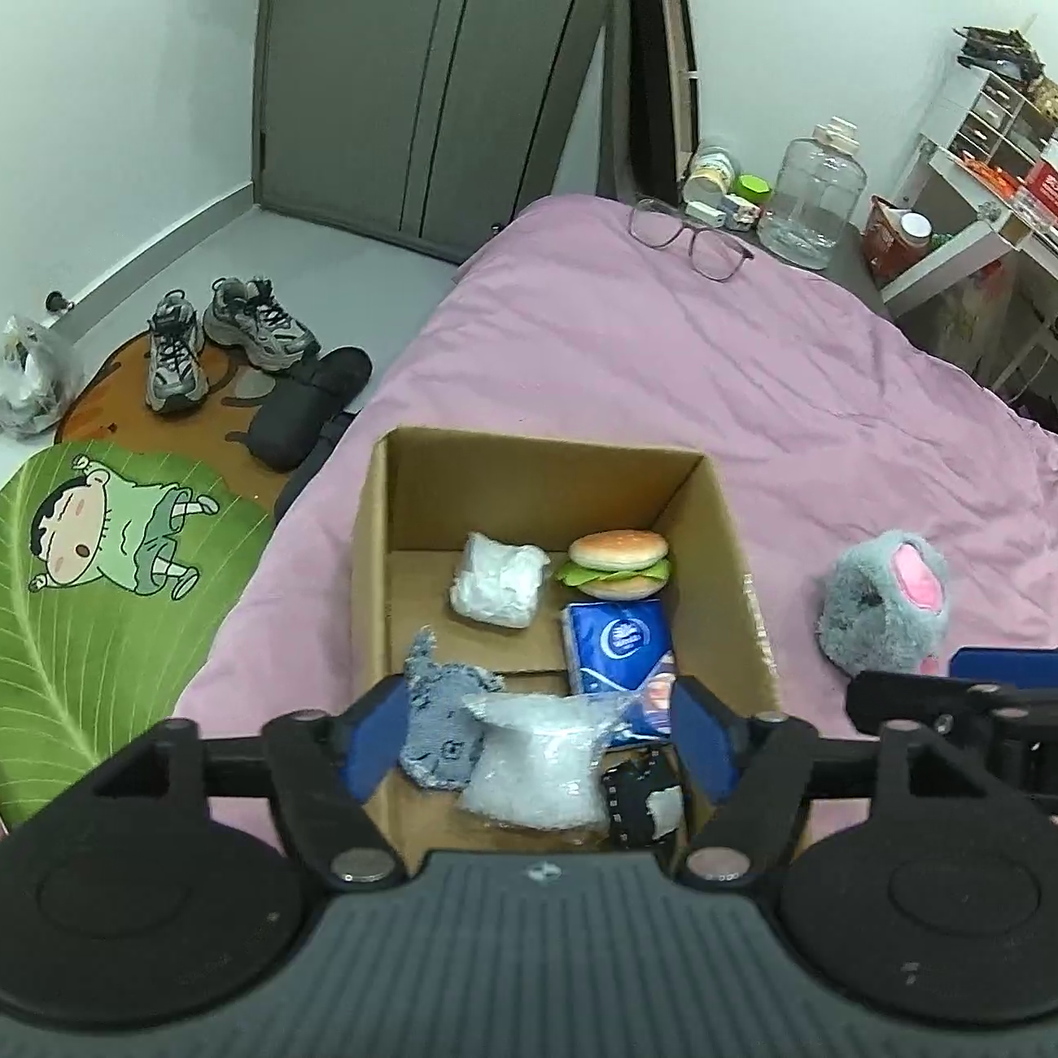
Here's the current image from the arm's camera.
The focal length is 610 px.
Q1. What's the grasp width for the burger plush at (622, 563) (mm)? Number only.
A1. 35

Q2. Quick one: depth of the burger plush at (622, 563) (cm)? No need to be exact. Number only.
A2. 28

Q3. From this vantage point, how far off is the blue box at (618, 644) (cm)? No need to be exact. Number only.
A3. 28

